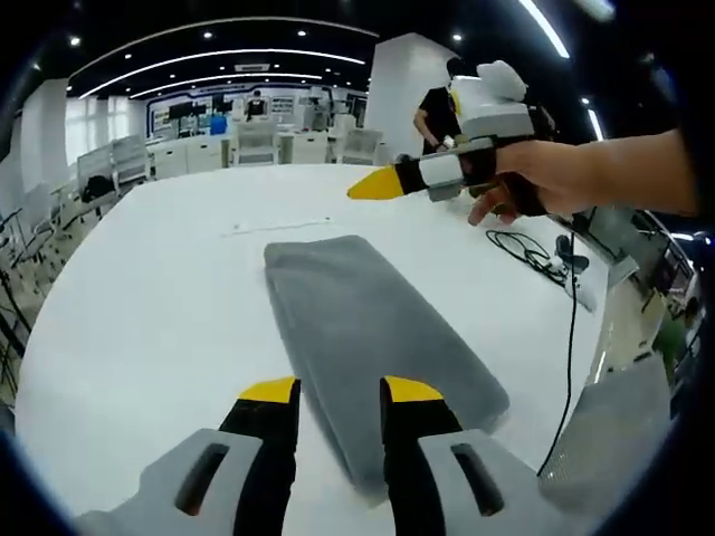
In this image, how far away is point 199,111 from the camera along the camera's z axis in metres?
3.601

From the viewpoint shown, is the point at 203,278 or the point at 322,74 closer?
the point at 203,278

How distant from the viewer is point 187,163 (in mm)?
1861

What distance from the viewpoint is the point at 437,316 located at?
0.294m

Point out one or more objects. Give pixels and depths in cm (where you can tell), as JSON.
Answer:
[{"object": "person", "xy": [436, 106], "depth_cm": 123.2}, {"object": "grey towel", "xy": [369, 324], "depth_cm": 27.6}, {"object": "black cable", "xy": [572, 327]}, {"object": "white table", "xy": [145, 302]}]

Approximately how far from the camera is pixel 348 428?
0.183m

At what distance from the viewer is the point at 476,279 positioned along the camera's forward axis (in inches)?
16.46

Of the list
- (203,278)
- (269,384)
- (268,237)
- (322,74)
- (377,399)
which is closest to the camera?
(269,384)

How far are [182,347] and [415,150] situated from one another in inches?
113.83

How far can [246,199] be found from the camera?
22.59 inches

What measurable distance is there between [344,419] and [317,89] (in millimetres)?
6660

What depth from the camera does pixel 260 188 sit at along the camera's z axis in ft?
2.164

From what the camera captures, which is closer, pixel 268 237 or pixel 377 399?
pixel 377 399

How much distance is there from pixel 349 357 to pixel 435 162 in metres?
0.208

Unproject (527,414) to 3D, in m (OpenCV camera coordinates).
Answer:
(0.223, 0.177, 0.193)

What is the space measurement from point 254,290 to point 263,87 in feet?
20.893

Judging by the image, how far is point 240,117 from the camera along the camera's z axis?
233.0 centimetres

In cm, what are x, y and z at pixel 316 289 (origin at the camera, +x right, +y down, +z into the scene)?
(-4.4, 2.2, 31.1)
